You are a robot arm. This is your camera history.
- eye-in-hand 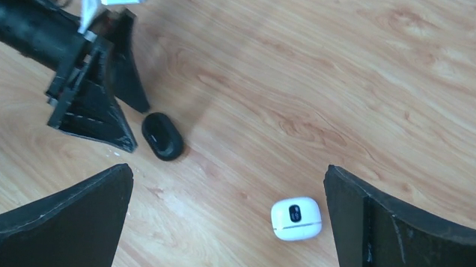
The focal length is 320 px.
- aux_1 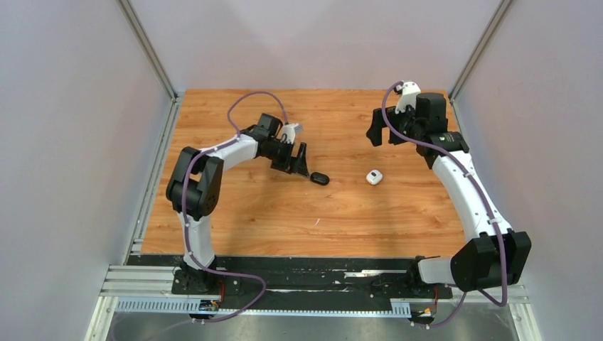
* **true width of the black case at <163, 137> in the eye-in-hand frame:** 4 centimetres
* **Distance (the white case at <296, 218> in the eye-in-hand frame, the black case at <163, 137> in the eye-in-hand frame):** 18 centimetres
